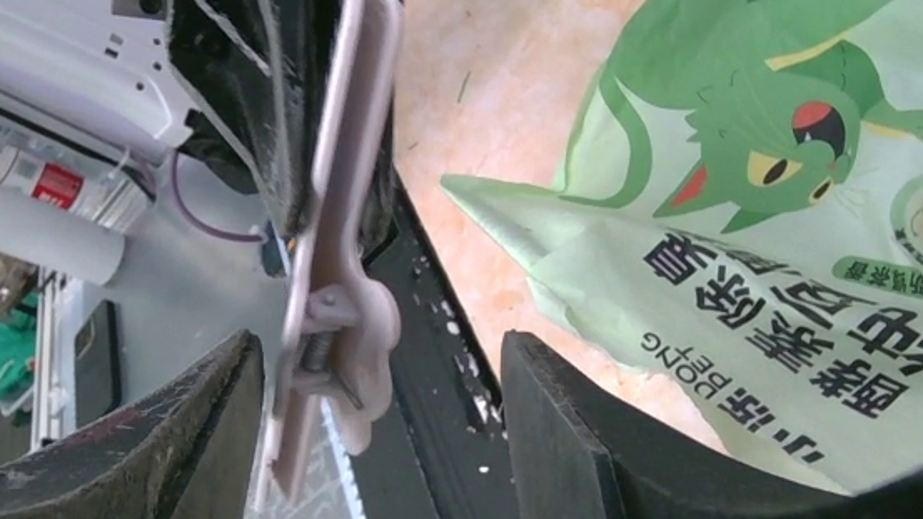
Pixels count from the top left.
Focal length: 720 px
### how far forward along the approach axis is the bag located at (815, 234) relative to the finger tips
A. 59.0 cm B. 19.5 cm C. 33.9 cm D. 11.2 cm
D

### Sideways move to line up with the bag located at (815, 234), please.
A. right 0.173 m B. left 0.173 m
A

